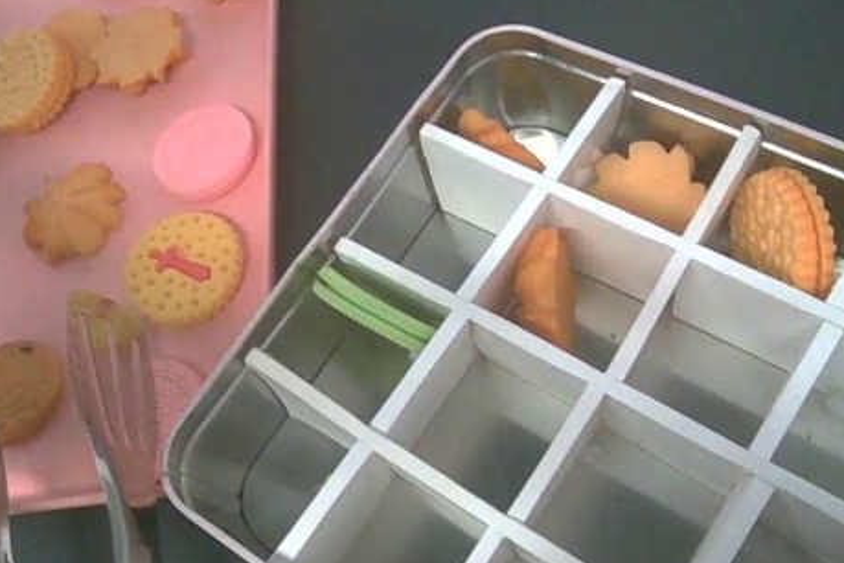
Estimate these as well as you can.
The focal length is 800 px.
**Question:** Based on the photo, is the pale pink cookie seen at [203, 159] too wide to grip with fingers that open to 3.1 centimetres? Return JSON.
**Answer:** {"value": true}

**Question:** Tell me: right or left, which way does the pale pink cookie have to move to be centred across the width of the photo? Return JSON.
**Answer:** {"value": "right"}

